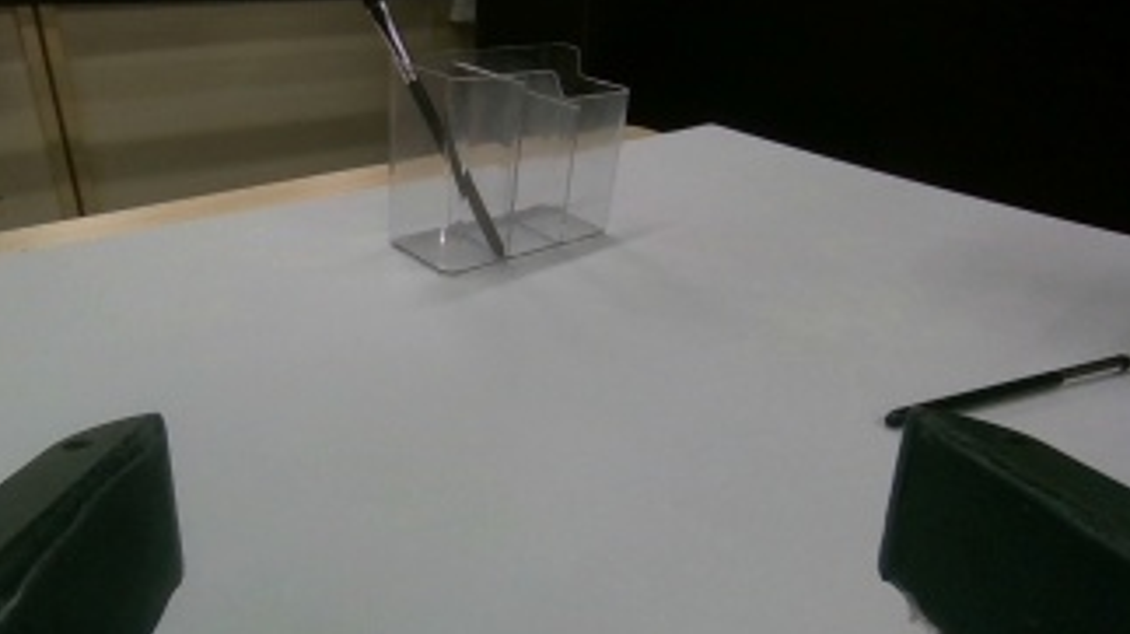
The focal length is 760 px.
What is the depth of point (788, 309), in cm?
39.1
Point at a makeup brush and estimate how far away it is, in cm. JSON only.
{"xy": [397, 40], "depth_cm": 38.0}
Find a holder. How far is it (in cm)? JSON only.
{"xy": [533, 117], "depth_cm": 38.5}
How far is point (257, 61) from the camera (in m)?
1.50
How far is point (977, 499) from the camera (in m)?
0.08
